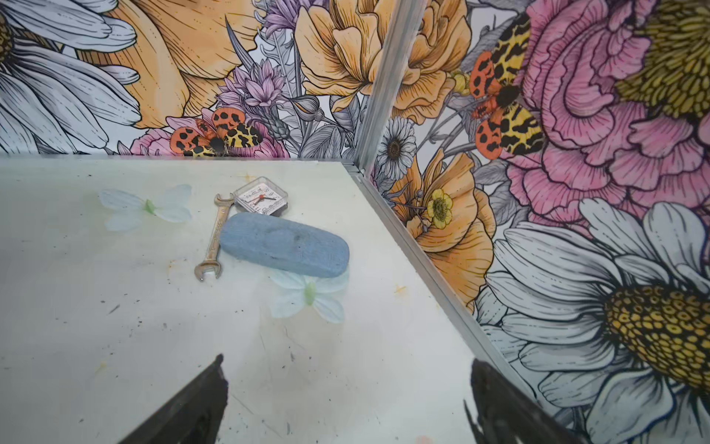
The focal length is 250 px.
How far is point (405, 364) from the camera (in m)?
0.27
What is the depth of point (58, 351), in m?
0.20
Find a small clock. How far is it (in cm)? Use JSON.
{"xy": [260, 196], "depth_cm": 36.2}
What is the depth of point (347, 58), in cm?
46.1
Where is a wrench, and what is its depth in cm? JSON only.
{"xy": [210, 264], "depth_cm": 29.0}
